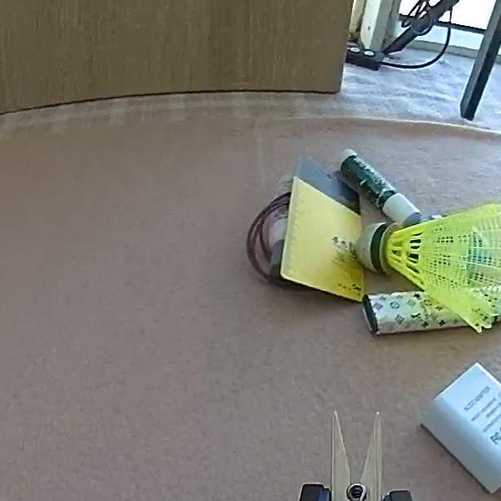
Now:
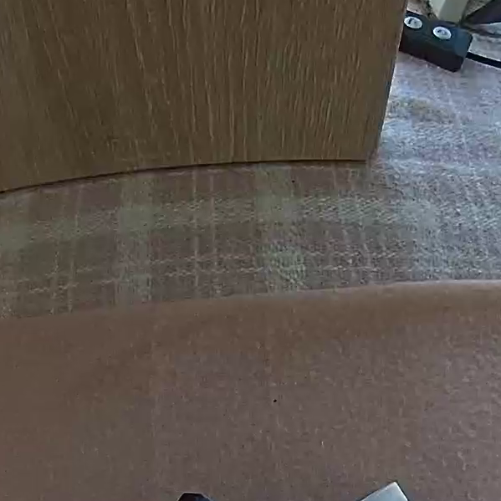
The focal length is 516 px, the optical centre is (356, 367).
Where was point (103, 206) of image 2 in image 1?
[223, 100]
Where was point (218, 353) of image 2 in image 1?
[280, 133]
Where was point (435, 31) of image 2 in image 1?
[365, 52]
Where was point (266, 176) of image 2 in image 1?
[294, 95]
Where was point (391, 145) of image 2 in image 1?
[346, 89]
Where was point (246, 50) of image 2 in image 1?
[290, 40]
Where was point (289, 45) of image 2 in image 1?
[306, 39]
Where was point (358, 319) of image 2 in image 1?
[335, 128]
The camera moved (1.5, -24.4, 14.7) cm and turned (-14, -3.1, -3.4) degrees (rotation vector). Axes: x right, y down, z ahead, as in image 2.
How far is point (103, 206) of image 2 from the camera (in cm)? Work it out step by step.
Same point in image 1: (223, 100)
Lens distortion: too large to triangulate
Depth ≈ 15.6 cm
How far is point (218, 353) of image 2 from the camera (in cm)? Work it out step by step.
Same point in image 1: (280, 133)
Lens distortion: too large to triangulate
Depth ≈ 14.5 cm
